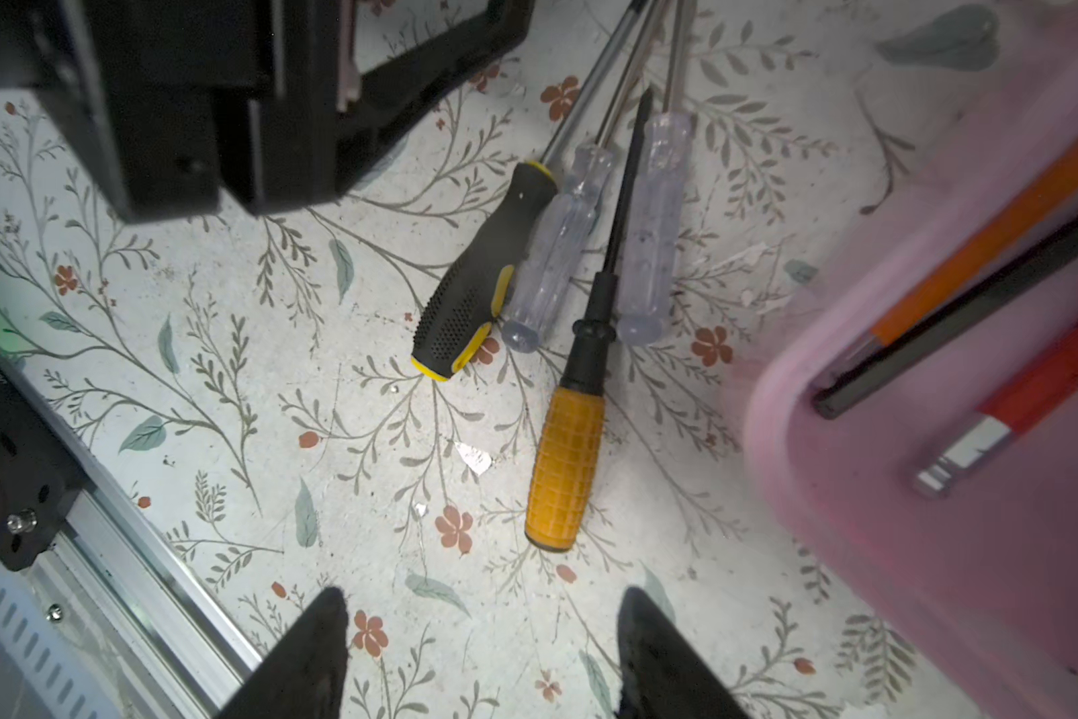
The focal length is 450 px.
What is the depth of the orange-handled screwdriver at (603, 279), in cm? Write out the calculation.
Physical size ≈ 16.0 cm
Edge pixels: (547, 549), (643, 93)
Size in the image = sqrt((643 - 547)^2 + (549 - 93)^2) = 466 px
Depth = focal length * physical size / size in the image = 450 * 16.0 / 466 = 15.5 cm
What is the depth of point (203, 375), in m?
0.224
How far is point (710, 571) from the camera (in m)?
0.168
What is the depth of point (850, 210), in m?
0.154
